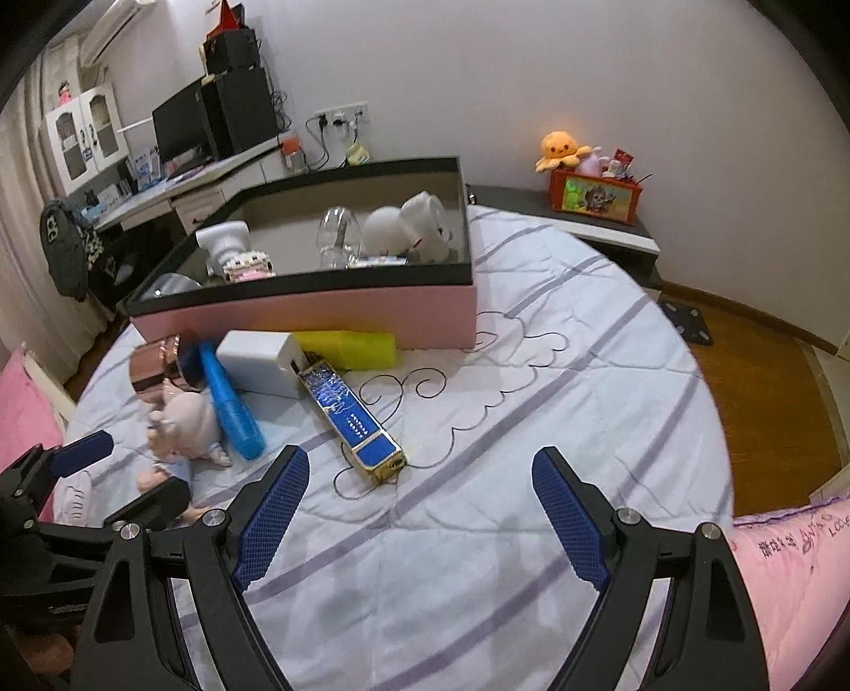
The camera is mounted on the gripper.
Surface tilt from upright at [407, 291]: 7 deg
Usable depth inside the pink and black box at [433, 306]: 5.1 centimeters
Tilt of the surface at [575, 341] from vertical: 90 deg
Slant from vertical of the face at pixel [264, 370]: 4 deg
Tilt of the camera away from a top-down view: 44 deg
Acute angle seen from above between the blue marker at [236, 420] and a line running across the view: 45 deg
